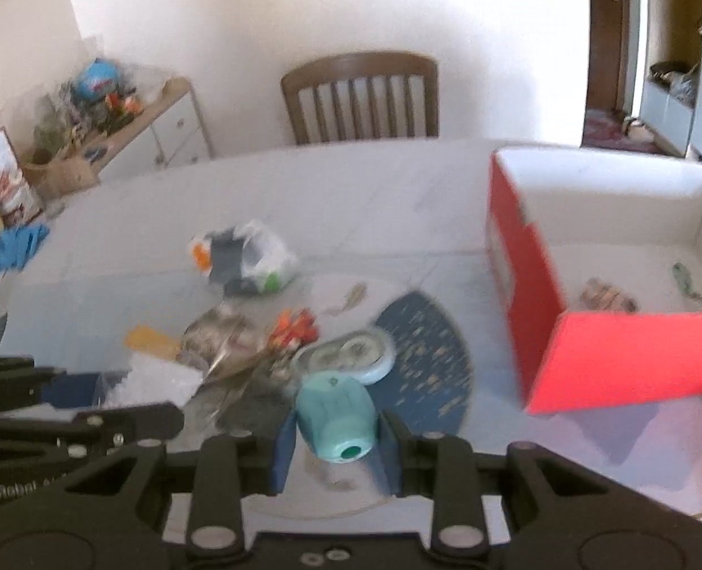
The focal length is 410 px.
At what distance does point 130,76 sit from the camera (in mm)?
1080

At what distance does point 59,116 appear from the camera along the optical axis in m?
0.896

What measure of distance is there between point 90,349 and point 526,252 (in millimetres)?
429

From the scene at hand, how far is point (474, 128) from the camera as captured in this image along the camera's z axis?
1.266 metres

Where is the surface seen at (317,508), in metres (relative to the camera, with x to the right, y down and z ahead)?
(-0.021, 0.146, 0.248)

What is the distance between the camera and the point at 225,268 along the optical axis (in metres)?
0.400

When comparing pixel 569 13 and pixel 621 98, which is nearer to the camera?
pixel 569 13

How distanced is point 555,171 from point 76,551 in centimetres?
42.0

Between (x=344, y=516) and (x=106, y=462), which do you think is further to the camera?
(x=344, y=516)

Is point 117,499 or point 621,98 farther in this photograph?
point 621,98

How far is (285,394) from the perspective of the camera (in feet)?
1.000

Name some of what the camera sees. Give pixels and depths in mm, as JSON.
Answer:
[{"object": "round pale blue case", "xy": [348, 355], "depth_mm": 326}, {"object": "blue glove", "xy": [13, 251], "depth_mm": 567}, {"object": "teal paper punch", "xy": [337, 414], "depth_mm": 127}, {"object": "bagged toy", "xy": [241, 259], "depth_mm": 391}, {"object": "dark blue fan-shaped mat", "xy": [427, 346], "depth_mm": 337}, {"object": "white table", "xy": [348, 189], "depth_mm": 542}]

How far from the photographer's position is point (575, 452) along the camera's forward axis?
24.7 cm

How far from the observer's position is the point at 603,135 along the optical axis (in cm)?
225.5

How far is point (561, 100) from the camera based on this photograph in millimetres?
1153

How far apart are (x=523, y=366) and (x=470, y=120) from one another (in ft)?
3.791

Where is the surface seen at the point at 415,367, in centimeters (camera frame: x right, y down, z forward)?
(5.1, 6.4, 32.4)

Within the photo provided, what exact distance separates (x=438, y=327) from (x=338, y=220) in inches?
7.88
